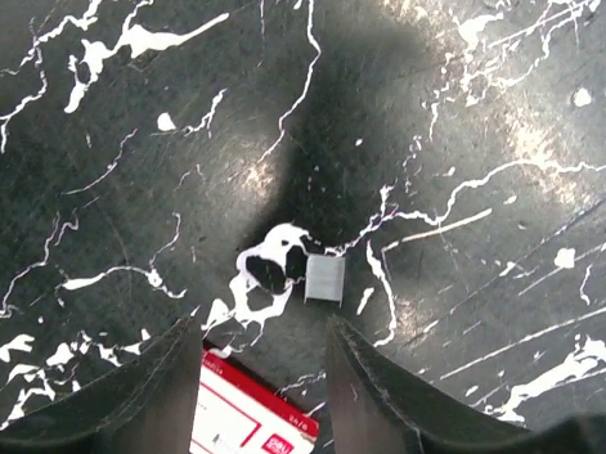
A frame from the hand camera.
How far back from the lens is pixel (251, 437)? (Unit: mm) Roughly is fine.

~188 mm.

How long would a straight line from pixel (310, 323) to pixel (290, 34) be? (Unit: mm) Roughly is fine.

~97 mm.

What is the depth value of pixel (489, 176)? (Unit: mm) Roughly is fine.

~161 mm.

